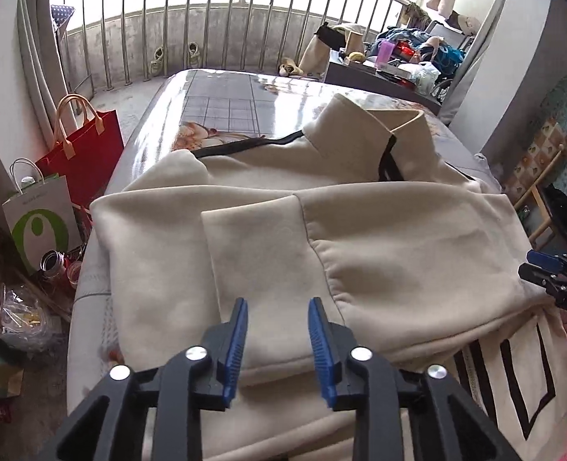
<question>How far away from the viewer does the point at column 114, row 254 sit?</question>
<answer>124 millimetres.</answer>
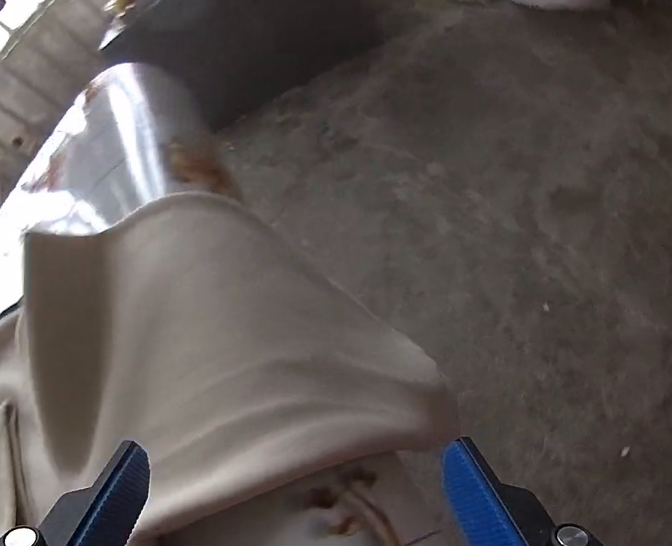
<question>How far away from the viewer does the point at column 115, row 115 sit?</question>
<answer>354 millimetres.</answer>
